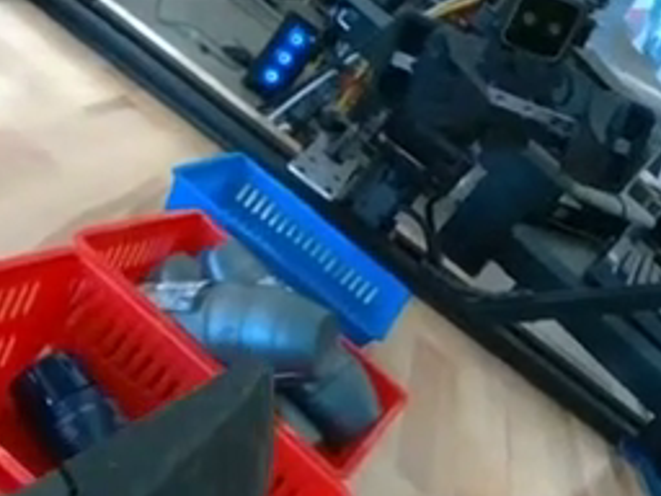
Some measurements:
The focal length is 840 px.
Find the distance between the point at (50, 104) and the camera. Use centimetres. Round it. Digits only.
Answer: 67
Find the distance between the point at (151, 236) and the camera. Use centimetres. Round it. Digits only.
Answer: 46
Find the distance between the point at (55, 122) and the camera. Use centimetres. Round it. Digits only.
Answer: 65
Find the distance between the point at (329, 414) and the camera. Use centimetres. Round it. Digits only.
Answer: 42
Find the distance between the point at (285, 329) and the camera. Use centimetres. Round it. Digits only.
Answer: 41
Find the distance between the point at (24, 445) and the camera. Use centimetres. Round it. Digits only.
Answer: 37
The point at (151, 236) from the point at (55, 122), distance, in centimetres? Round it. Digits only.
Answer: 24
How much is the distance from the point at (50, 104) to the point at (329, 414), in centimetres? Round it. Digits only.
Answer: 38
